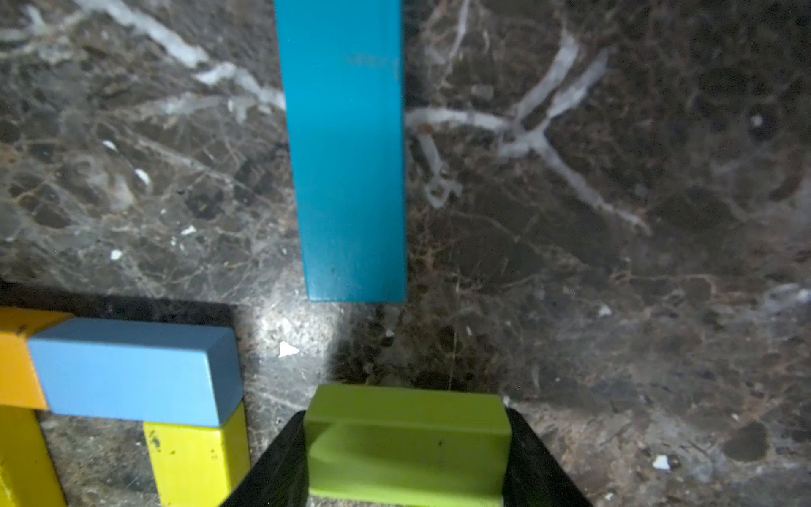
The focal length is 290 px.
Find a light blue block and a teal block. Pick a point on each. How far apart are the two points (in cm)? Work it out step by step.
Light blue block: pixel (131, 369), depth ≈ 9.3 cm
Teal block: pixel (346, 148), depth ≈ 7.2 cm
Difference across the image ≈ 9.5 cm
Depth difference = 9.3 − 7.2 = 2.1 cm
Distance = √(difference across the image² + depth difference²) = √(9.5² + 2.1²) = 9.7 cm
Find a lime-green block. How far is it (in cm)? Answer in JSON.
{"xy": [406, 443], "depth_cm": 8.1}
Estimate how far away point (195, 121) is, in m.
0.086
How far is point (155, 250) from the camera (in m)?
0.097
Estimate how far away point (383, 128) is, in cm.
7.0
